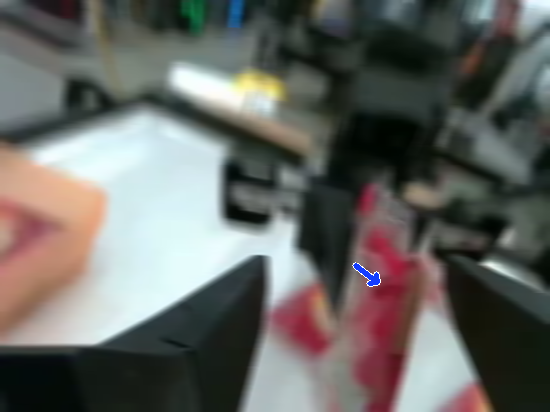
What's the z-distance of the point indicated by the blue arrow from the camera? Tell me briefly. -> 10.9 cm or so.
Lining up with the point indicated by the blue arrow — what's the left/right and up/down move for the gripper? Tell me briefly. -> That's 0.7 cm to the right and 0.2 cm down.
